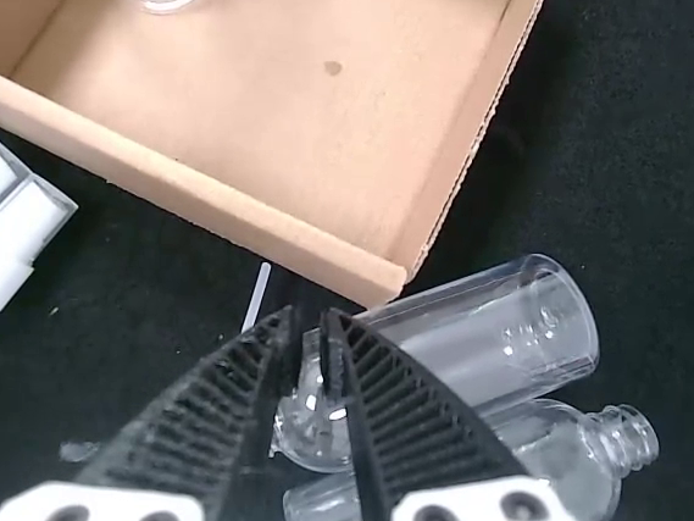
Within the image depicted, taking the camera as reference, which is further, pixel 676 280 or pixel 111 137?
pixel 676 280

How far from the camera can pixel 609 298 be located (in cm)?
20.0

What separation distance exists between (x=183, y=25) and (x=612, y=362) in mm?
196

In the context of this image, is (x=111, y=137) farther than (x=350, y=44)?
No

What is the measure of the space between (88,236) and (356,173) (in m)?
0.095

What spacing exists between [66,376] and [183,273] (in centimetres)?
4.9

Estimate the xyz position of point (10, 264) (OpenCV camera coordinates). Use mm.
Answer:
(-105, 1, 173)

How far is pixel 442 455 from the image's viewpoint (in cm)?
9.1

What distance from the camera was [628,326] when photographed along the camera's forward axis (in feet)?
0.655

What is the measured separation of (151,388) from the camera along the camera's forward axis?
18.2 centimetres

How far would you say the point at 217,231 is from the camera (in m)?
0.181

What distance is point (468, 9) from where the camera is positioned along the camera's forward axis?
212mm

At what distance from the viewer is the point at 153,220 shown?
190 mm

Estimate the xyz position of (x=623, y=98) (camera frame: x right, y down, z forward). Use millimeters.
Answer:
(106, -62, 213)

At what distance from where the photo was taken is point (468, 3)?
0.212 m

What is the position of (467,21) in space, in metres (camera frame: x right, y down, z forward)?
(0.046, -0.091, 0.211)

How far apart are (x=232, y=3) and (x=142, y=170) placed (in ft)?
0.316

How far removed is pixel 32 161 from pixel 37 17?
0.052 metres

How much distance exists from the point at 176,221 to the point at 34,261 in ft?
0.157

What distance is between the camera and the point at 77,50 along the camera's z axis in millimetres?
198
